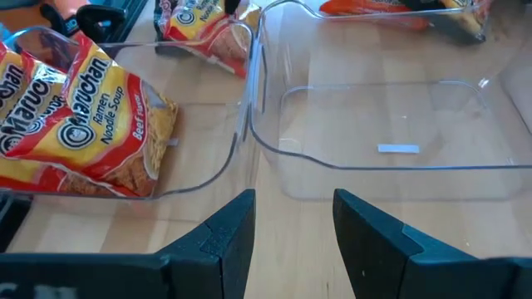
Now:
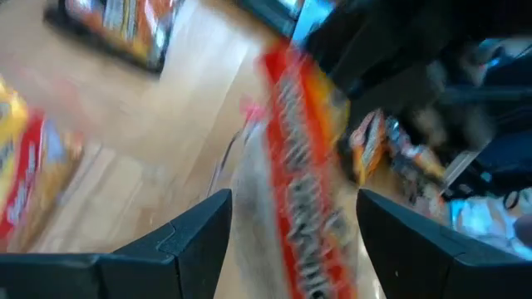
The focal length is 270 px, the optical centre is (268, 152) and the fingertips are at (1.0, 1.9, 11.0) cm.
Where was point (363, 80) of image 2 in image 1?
out of view
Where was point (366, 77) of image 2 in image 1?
out of view
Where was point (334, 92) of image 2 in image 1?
out of view
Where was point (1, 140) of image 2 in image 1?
[111, 88]
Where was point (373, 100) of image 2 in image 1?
out of view
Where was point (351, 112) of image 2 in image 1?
out of view
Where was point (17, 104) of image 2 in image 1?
[114, 63]
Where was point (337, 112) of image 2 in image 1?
out of view
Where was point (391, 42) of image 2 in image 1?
out of view
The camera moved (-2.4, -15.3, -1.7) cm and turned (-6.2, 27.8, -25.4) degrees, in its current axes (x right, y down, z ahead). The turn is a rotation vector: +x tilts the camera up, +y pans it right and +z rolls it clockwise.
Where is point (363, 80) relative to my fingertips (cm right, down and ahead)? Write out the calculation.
Same point in image 1: out of view, so can't triangulate
Depth: about 16.2 cm
Right of the camera = (x - centre x) * depth / focal length = (363 - 268) * 16.2 / 270 = 5.7 cm
Down from the camera = (y - centre y) * depth / focal length = (80 - 152) * 16.2 / 270 = -4.3 cm
From the fingertips = (right, down, depth) - fingertips = (5.7, -4.3, 16.2) - (1.0, 1.9, 11.0) = (4.7, -6.2, 5.2) cm
Between the fingers? no
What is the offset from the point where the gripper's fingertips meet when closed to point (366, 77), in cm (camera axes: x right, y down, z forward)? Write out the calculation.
Same point in image 1: out of view, so can't triangulate
Depth: about 16.2 cm
Right of the camera = (x - centre x) * depth / focal length = (366 - 268) * 16.2 / 270 = 5.9 cm
Down from the camera = (y - centre y) * depth / focal length = (77 - 152) * 16.2 / 270 = -4.5 cm
From the fingertips = (right, down, depth) - fingertips = (5.9, -4.5, 16.2) - (1.0, 1.9, 11.0) = (4.9, -6.4, 5.2) cm
Between the fingers? no
